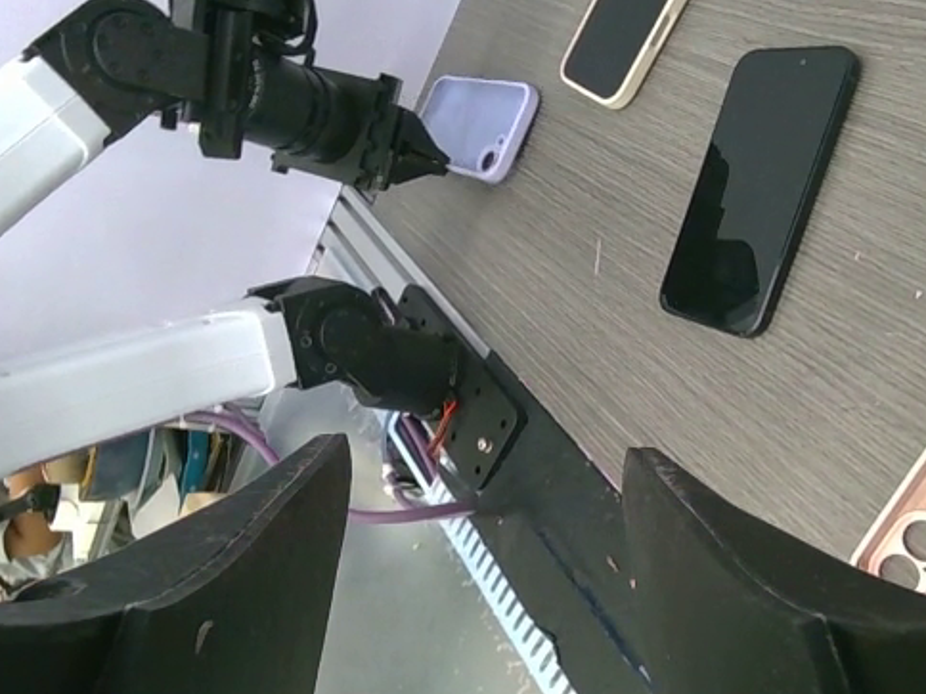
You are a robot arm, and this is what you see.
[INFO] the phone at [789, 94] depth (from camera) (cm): 37
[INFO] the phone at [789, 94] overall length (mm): 145
